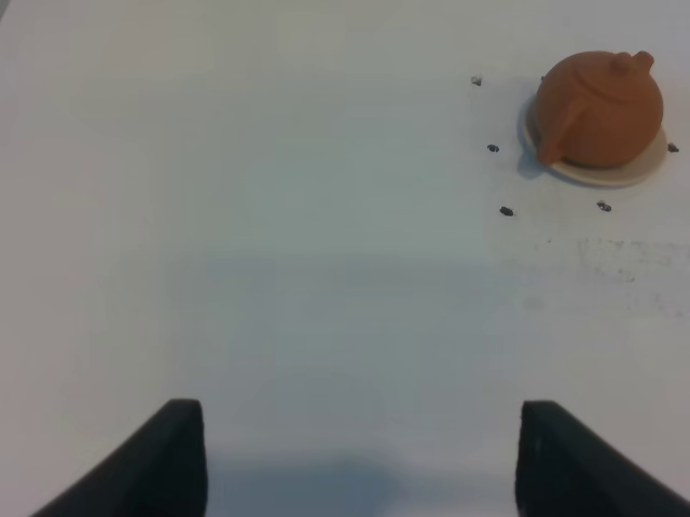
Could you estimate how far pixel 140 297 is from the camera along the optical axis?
406 millimetres

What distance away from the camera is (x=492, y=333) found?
399 millimetres

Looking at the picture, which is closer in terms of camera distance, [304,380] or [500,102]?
[304,380]

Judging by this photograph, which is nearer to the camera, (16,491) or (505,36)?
(16,491)

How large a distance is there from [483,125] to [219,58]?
8.82 inches

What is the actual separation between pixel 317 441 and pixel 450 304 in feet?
0.396

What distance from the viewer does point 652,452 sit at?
357 mm

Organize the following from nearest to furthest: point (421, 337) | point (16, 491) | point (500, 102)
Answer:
point (16, 491) < point (421, 337) < point (500, 102)

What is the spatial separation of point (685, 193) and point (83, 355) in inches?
16.40

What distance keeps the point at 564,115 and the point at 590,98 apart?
0.065 ft

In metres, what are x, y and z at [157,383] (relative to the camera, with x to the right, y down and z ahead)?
(-0.105, 0.072, 0.371)

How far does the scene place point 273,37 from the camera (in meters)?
0.567

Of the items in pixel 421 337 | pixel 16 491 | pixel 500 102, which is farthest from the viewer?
pixel 500 102

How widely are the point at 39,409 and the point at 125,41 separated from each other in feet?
1.079

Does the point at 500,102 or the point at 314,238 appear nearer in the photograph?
the point at 314,238

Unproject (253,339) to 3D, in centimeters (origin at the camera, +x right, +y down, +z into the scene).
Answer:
(-5.4, 5.0, 39.1)

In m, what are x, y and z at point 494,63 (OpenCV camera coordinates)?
(0.126, -0.162, 0.553)

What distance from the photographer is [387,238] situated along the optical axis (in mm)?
441

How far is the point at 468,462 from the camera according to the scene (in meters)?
0.350

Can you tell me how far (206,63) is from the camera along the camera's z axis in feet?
1.782

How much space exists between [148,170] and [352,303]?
0.181 metres

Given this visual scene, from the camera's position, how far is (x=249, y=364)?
0.381m

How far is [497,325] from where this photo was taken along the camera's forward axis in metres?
0.403
